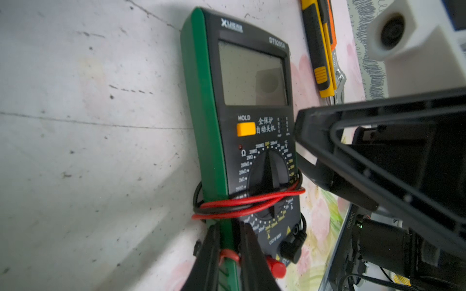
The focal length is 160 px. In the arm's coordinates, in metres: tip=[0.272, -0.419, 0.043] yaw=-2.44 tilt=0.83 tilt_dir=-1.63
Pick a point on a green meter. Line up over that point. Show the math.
Green meter: at (235, 59)
Spot straight below the gripper: (230, 233)
Gap right in the picture ≈ -0.001 m
Gap up in the picture ≈ 0.096 m
Picture right, in the arm's axes = (cos(yaw), sin(yaw)) = (cos(-2.44), sin(-2.44)) = (-0.764, -0.645)
Picture up, in the arm's axes = (-sin(yaw), cos(yaw)) = (0.645, -0.764)
Move = gap right × picture right + gap up × picture up = -0.001 × (-0.764, -0.645) + 0.096 × (0.645, -0.764) = (0.063, -0.073) m
Target = tip + move = (0.272, -0.419) + (0.063, -0.073) = (0.335, -0.492) m
Distance to move = √(0.063² + (-0.073)²) = 0.096 m
Lined up already (within 0.02 m)? 0.096 ≥ 0.02, so no
